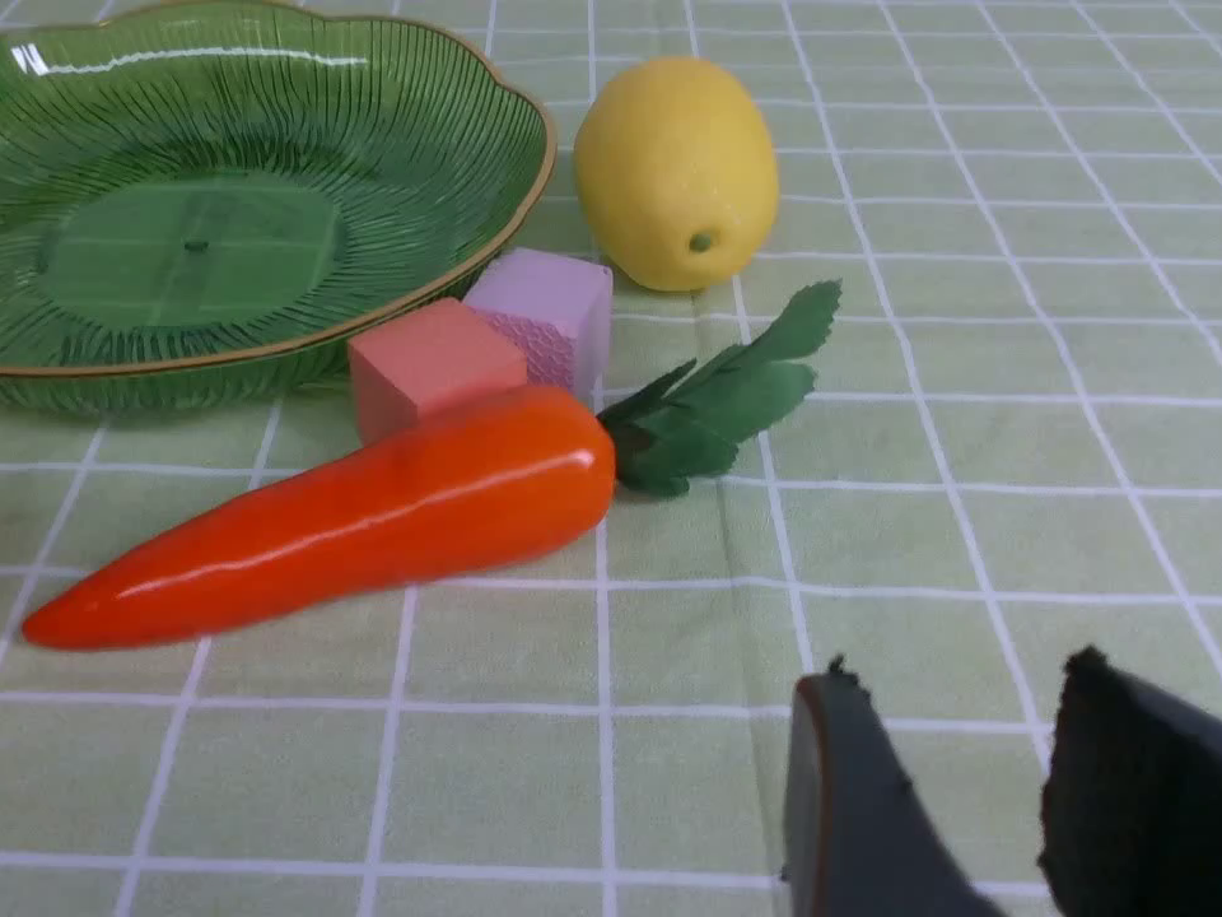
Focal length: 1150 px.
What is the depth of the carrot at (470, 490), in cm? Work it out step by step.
Physical span ≈ 19.4 cm
Opposite edges: (29, 641), (813, 374)
Span in pixels = √((813 − 29)² + (641 − 374)²) = 828 px
Depth = focal length × physical span / span in pixels = 1150 × 19.4 / 828 = 26.9 cm
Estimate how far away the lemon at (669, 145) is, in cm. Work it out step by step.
Physical span ≈ 7.6 cm
Opposite edges: (650, 60), (702, 288)
Span in pixels = √((702 − 650)² + (288 − 60)²) = 234 px
Depth = focal length × physical span / span in pixels = 1150 × 7.6 / 234 = 37.4 cm
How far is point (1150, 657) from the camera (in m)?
0.271
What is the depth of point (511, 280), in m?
0.329
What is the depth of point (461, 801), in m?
0.245
